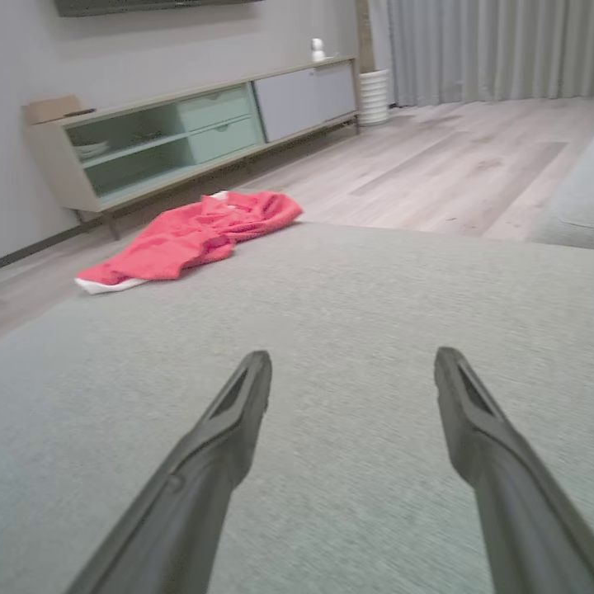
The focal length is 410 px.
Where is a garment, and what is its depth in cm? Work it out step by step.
Location: (190, 238)
Edges: (78, 284), (286, 196)
Size in the image = √((286 − 78)² + (284 − 196)²) = 226 px
Actual size ≈ 28.0 cm
Distance = focal length × actual size / size in the image = 410 × 28.0 / 226 = 50.8 cm
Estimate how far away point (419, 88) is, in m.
3.626
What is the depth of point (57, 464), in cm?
25.5
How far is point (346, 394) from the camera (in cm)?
24.2
